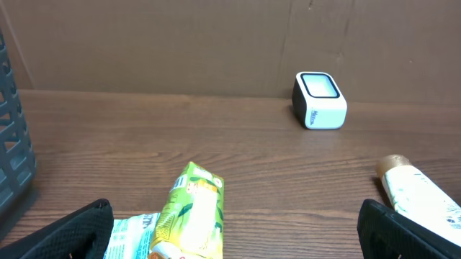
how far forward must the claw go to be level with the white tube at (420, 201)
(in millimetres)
Along where the gripper points, the separation between its tips and the white tube at (420, 201) is 147 millimetres.
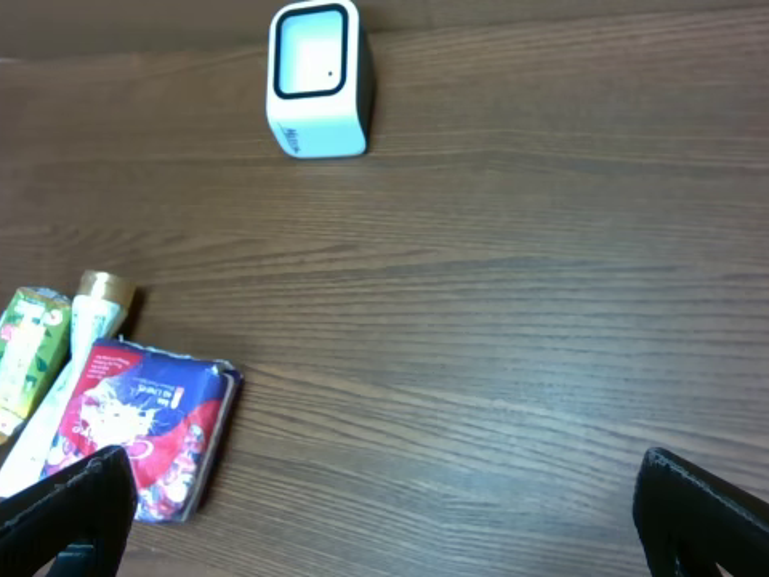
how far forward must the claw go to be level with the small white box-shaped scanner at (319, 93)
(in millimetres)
Along where the gripper points, the separation between its tips and the small white box-shaped scanner at (319, 93) is 421 millimetres.
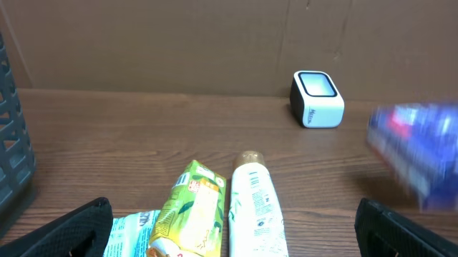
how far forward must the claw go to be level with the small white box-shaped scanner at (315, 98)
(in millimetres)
Along where the gripper points, the separation between its tips and the small white box-shaped scanner at (315, 98) is 388 millimetres.
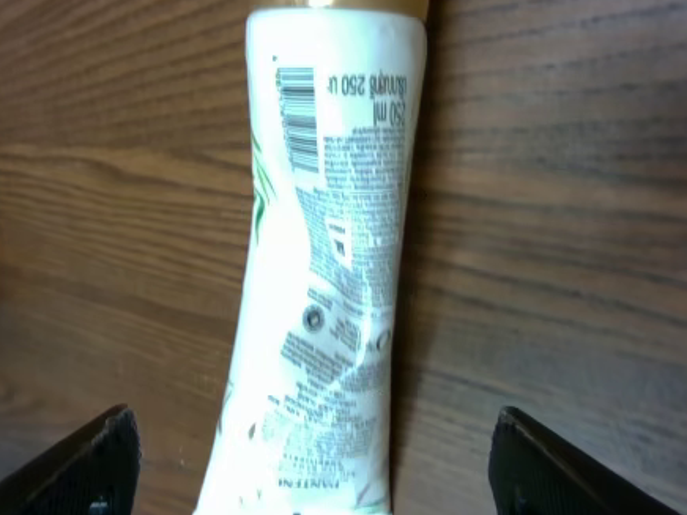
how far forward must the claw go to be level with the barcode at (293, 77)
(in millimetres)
Along where the gripper points, the separation between its tips and the barcode at (293, 77) is 56 millimetres.
